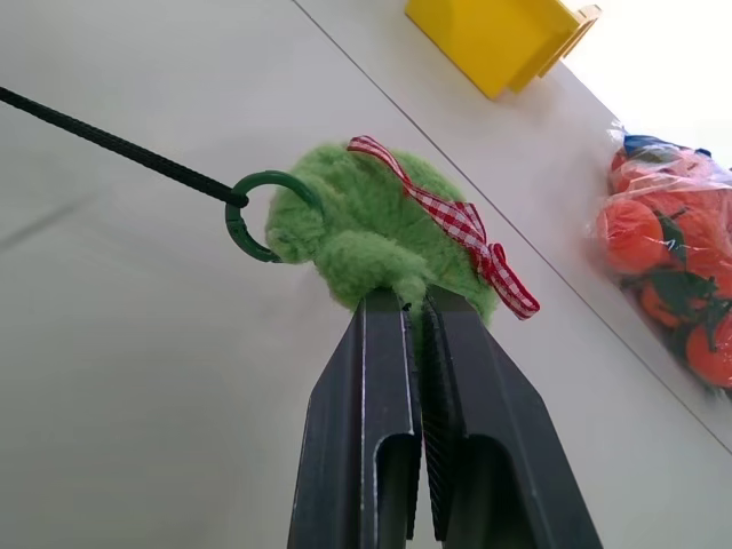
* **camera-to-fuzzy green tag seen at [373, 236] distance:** 10 cm
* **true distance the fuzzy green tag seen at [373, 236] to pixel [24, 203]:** 10 cm
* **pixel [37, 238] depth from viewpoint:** 12 cm
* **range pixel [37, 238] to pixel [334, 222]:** 8 cm
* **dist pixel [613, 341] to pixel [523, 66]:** 21 cm
